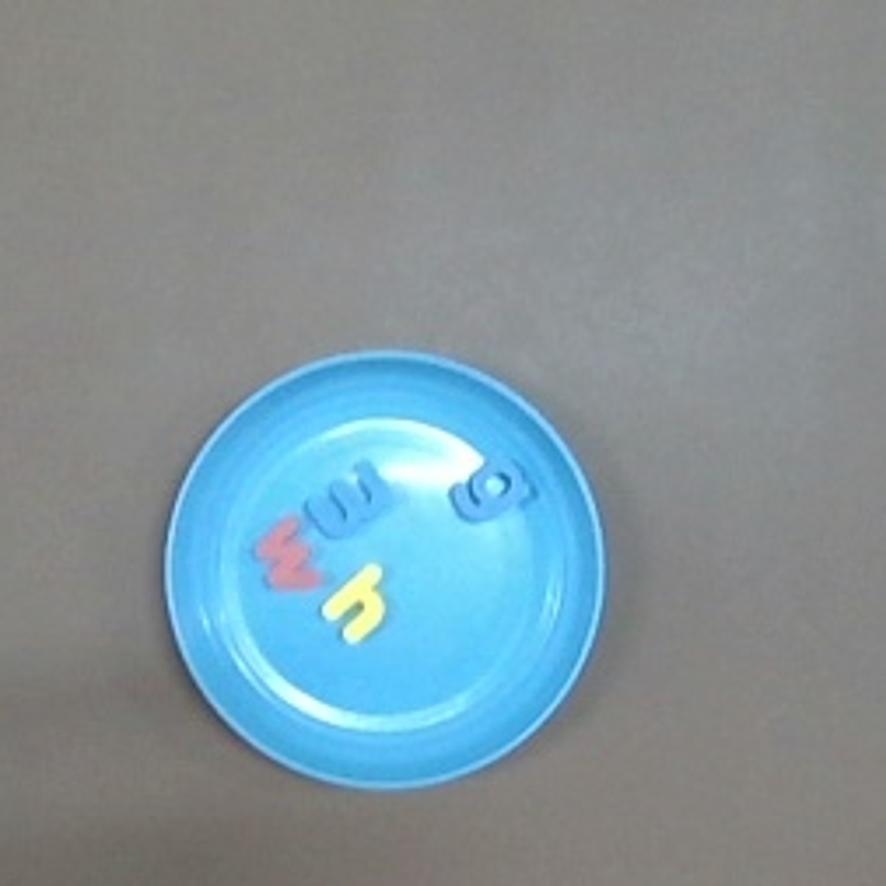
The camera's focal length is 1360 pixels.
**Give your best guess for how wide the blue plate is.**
19.7cm

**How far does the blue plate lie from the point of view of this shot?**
62.5cm

